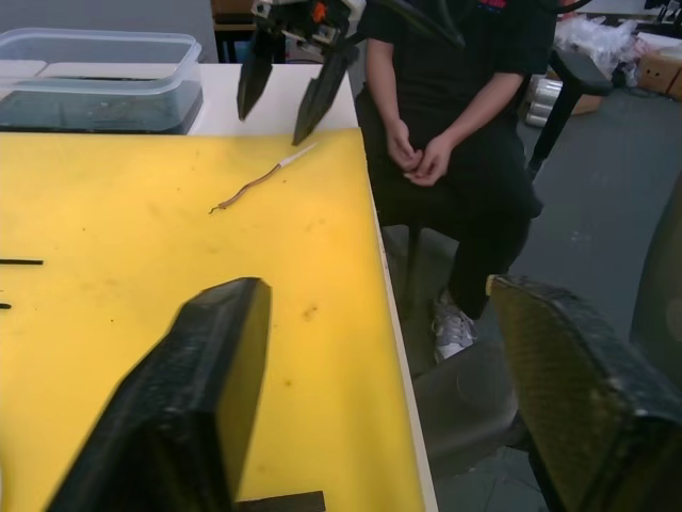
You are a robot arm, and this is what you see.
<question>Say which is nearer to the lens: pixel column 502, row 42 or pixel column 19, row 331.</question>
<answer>That would be pixel column 19, row 331.</answer>
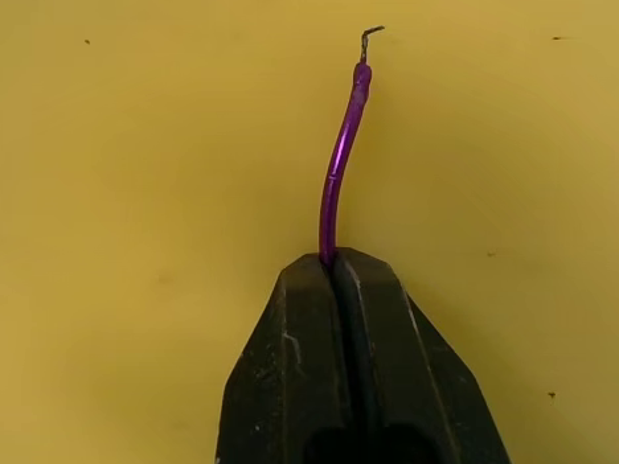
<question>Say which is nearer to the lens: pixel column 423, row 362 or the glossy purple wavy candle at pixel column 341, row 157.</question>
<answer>That would be pixel column 423, row 362.</answer>
